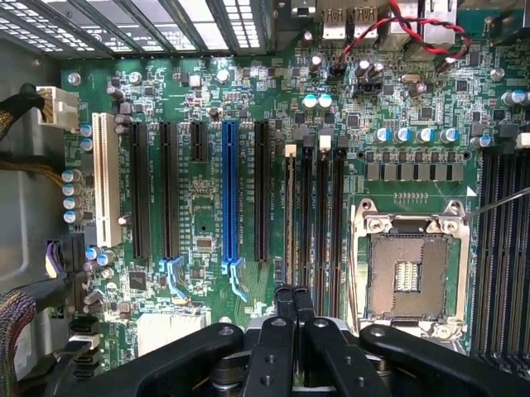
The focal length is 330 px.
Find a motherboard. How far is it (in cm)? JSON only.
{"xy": [207, 189], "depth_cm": 21.7}
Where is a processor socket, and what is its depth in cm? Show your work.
Position in the image: (407, 273)
Edges: (406, 319), (408, 235)
Size in the image = sqrt((408 - 406)^2 + (319 - 235)^2) = 84 px
True size: about 5.6 cm
Distance = focal length * true size / size in the image = 330 * 5.6 / 84 = 22.0 cm
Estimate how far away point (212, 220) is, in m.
0.22
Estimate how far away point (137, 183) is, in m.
0.21
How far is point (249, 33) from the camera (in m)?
0.17
